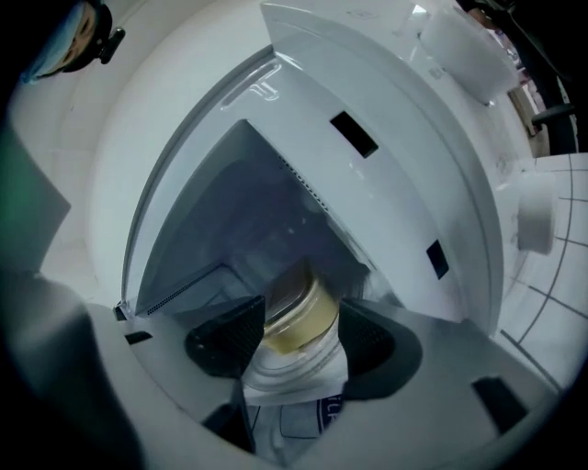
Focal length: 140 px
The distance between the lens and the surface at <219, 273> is 32.8 cm.
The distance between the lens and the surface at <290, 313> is 13.2 cm.
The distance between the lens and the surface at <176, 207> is 7.1 cm.
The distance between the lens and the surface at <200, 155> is 6.1 cm.
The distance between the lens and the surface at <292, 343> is 13.1 cm.
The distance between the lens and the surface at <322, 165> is 5.6 cm.
